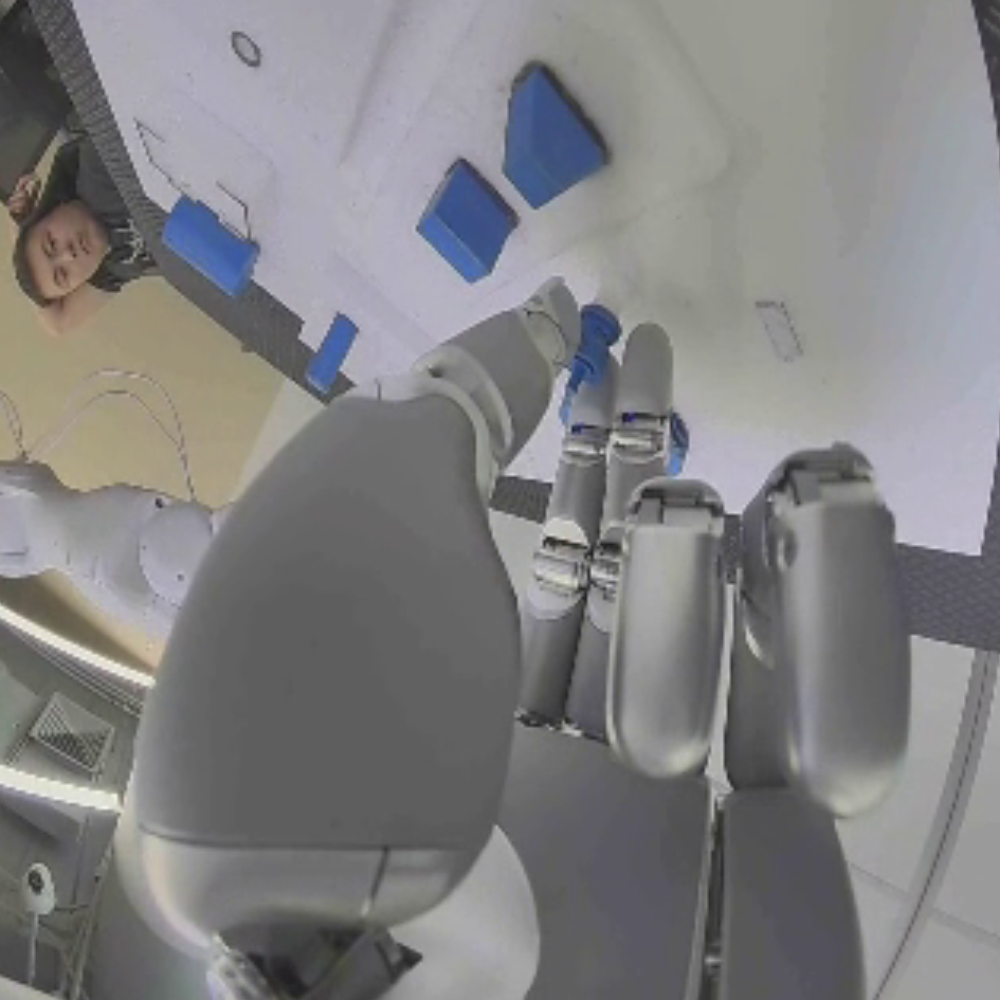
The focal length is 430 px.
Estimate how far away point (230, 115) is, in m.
0.137
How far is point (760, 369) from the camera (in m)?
0.121
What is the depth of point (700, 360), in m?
0.136
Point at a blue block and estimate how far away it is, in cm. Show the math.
Position in the image: (547, 147)
Edges: (509, 98), (575, 183)
Apparent size = √((575 − 509)² + (183 − 98)²) = 108 px
Actual size ≈ 2.0 cm
Depth = focal length × actual size ÷ apparent size = 430 × 2.0 ÷ 108 = 8.0 cm
